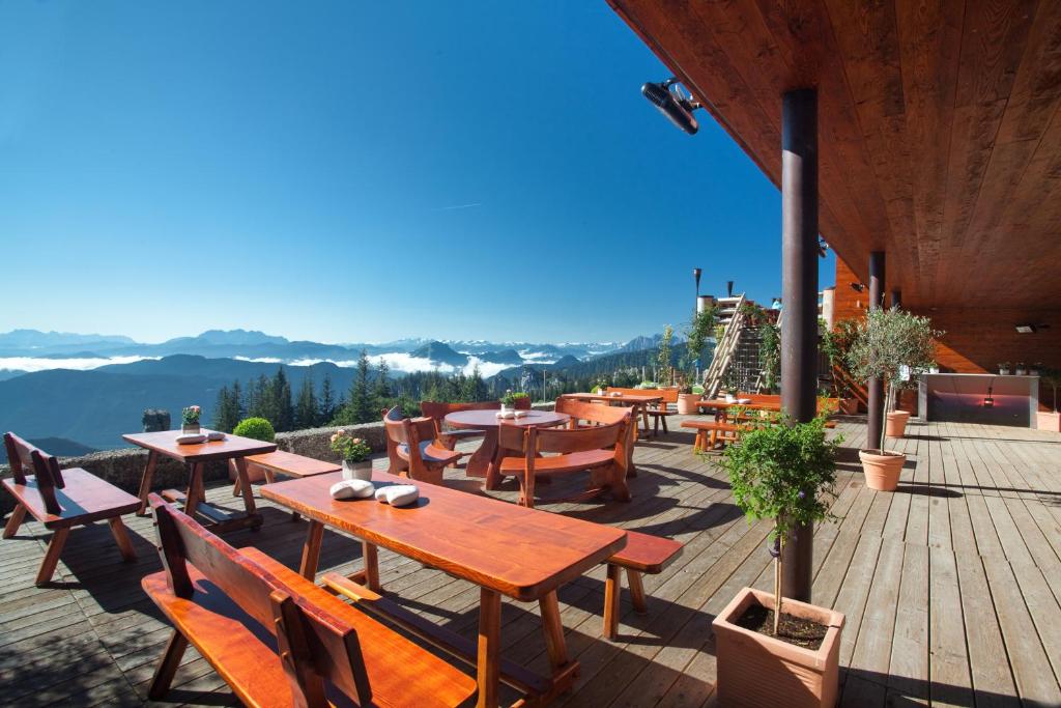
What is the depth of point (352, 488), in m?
2.176
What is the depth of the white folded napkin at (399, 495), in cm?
206.6
